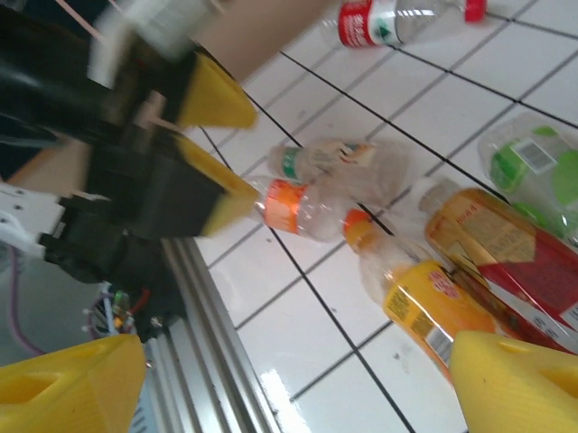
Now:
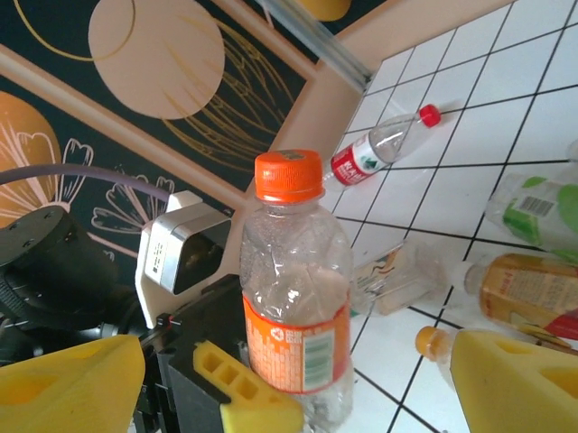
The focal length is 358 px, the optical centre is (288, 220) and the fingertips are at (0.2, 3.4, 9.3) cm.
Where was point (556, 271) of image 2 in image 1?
[518, 224]
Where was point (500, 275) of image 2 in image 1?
[465, 205]
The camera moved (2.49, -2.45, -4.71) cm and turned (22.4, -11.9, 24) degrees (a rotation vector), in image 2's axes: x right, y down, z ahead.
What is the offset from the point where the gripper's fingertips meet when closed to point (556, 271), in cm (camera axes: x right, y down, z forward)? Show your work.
In image 1: (518, 224)
Lens distortion: small
Corrected for the turn = (518, 224) rotated by (-22.4, 11.9, -24) degrees = (658, 244)
Disparity in x = 658 - 556 = 102 px
Pixels from centre = 658 - 288 = 370 px
Depth = (focal length * move right - pixels from centre * move ahead) / disparity = (358 * 2.49 - 370 * (-4.71)) / 102 = (891.42 - (-1742.7)) / 102 = 2634.12 / 102 = 25.8 cm
Right of the camera ~ 19.6 cm
Down from the camera ~ 3.8 cm
Offset = (right, down, depth) - fingertips = (19.6, 3.8, 25.8) - (0.2, 3.4, 9.3) = (19.4, 0.4, 16.5) cm
Would the fingertips close on that exact spot? no
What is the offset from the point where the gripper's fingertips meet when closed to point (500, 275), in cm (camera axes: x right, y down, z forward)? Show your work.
In image 1: (465, 205)
Lens distortion: small
Corrected for the turn = (465, 205) rotated by (-22.4, 11.9, -24) degrees = (578, 251)
Disparity in x = 578 - 500 = 78 px
Pixels from centre = 578 - 288 = 290 px
Depth = (focal length * move right - pixels from centre * move ahead) / disparity = (358 * 2.49 - 290 * (-4.71)) / 78 = (891.42 - (-1365.9)) / 78 = 2257.32 / 78 = 28.9 cm
Right of the camera ~ 17.3 cm
Down from the camera ~ 4.5 cm
Offset = (right, down, depth) - fingertips = (17.3, 4.5, 28.9) - (0.2, 3.4, 9.3) = (17.1, 1.1, 19.6) cm
Would the fingertips close on that exact spot? no
